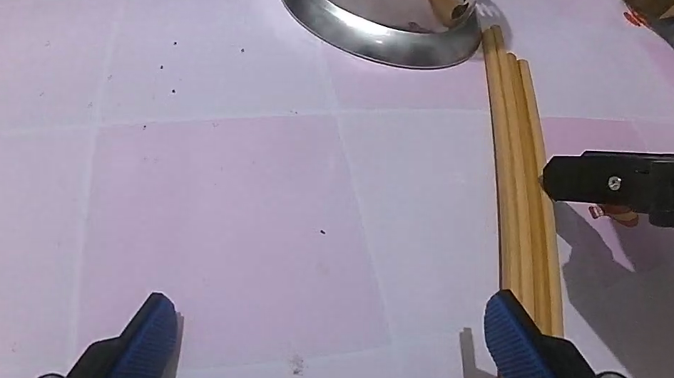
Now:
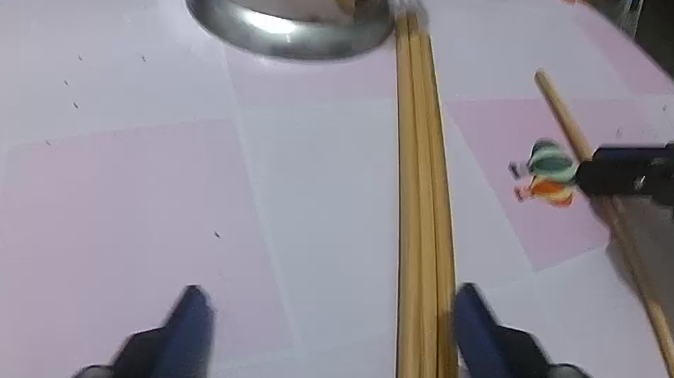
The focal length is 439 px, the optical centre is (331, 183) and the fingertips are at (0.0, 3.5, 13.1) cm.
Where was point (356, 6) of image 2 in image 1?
[452, 17]
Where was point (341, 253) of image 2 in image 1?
[439, 255]
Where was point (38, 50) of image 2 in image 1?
[127, 30]
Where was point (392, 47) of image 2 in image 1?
[481, 58]
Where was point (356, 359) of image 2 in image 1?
[450, 358]
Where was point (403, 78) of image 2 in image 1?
[494, 90]
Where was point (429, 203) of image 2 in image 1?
[526, 215]
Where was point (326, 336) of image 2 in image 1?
[423, 334]
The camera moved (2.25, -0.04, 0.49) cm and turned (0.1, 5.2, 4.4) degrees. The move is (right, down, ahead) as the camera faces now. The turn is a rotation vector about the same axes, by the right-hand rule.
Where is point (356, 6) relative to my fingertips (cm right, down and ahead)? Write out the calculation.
Same point in image 1: (452, 17)
Lens distortion: too large to triangulate
Depth ≈ 20.2 cm
Right of the camera ≈ 1.2 cm
Down from the camera ≈ -8.6 cm
From the fingertips = (right, down, depth) − fingertips = (1.2, -8.6, 20.2) − (0.0, 3.5, 13.1) = (1.2, -12.1, 7.1) cm
Is that point where the fingertips would close? no
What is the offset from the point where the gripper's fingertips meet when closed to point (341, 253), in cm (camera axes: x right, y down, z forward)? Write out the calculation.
Same point in image 1: (439, 255)
Lens distortion: small
Without the rotation = (439, 255) rotated by (-0.1, -5.2, -4.4) degrees = (403, 248)
Parallax in x = 403 − 341 = 62 px
Pixels from centre = 403 − 331 = 72 px
Depth = (focal length × move right − pixels from centre × move ahead) / parallax = (439 × 2.25 − 72 × 0.49) / 62 = (987.75 − 35.28) / 62 = 952.47 / 62 = 15.4 cm
Right of the camera = (x − centre x) × depth / focal length = (341 − 331) × 15.4 / 439 = 0.4 cm
Down from the camera = (y − centre y) × depth / focal length = (253 − 183) × 15.4 / 439 = 2.5 cm
From the fingertips = (right, down, depth) − fingertips = (0.4, 2.5, 15.4) − (0.0, 3.5, 13.1) = (0.4, -1.0, 2.3) cm
Is that point where the fingertips would close? no
